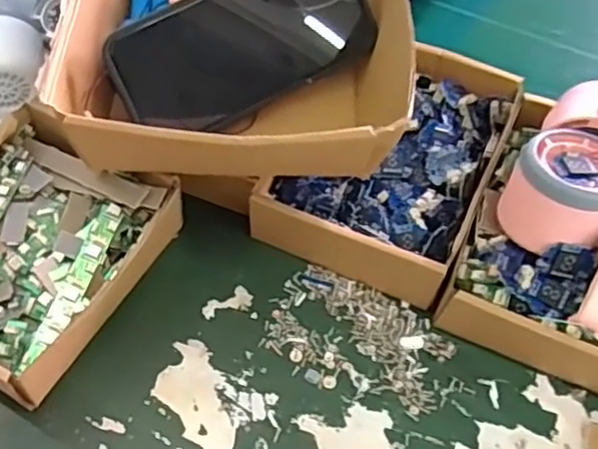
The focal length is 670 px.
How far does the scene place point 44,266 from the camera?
403 mm

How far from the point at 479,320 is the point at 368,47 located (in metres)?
0.189

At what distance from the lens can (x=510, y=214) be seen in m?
0.420

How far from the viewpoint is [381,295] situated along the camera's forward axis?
446 mm

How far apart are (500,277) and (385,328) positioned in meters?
0.077

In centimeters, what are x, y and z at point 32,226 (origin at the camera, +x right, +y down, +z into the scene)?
(-17.1, 0.1, 41.3)

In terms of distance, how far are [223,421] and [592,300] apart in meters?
0.217

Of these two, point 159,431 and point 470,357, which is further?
point 470,357

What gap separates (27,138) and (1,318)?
13.6 centimetres

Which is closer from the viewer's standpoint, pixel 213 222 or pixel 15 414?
pixel 15 414

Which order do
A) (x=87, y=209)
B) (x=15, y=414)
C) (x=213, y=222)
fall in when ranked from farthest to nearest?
(x=213, y=222)
(x=87, y=209)
(x=15, y=414)

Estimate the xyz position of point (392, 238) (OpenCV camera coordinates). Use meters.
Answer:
(0.058, 0.009, 0.439)

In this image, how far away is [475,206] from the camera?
1.432ft

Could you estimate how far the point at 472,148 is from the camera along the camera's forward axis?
0.470m

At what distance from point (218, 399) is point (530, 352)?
0.641ft

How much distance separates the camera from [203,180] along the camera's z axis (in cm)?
44.9

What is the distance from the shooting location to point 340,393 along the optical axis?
412 mm

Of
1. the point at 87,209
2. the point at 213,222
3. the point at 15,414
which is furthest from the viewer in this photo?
the point at 213,222

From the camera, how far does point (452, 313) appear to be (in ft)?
1.453

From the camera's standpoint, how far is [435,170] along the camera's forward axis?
467 millimetres

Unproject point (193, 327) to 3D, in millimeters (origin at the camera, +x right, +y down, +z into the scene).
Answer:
(-68, 66, 425)
